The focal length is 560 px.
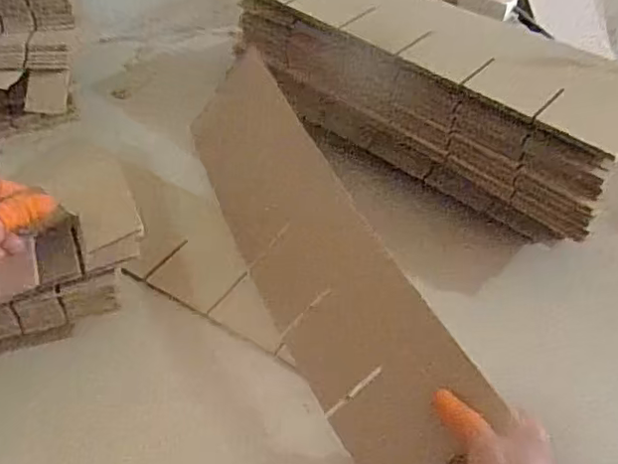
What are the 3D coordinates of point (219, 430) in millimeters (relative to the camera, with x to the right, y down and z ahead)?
(-73, 163, 453)

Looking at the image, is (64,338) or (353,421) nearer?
(353,421)

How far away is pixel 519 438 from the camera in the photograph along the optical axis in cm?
32.8

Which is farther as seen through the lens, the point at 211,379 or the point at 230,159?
the point at 230,159

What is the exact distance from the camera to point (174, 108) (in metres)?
0.894

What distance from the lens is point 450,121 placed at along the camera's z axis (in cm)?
55.0

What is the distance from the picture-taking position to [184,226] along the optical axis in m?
0.596

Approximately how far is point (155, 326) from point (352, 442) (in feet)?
0.718

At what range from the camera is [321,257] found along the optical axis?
457 mm

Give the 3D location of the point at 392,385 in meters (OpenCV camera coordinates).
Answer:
(0.061, 0.111, 0.396)

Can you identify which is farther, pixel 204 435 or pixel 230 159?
pixel 230 159

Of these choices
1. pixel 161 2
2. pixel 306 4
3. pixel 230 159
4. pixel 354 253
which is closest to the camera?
pixel 354 253

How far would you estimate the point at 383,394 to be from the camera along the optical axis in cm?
39.9

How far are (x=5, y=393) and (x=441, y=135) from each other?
0.460 meters

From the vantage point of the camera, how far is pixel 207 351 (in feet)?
1.638

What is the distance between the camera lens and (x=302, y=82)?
64.9 centimetres

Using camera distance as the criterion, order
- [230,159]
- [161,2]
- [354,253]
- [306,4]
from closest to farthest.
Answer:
1. [354,253]
2. [230,159]
3. [306,4]
4. [161,2]

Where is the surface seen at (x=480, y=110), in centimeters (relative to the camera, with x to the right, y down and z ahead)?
(16.3, -11.5, 52.6)

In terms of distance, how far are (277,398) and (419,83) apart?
32.9 cm

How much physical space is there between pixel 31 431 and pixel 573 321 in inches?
19.44

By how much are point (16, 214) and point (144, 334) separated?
16.8 centimetres

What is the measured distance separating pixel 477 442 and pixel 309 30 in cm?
46.3

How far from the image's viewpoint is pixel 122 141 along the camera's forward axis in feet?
2.326
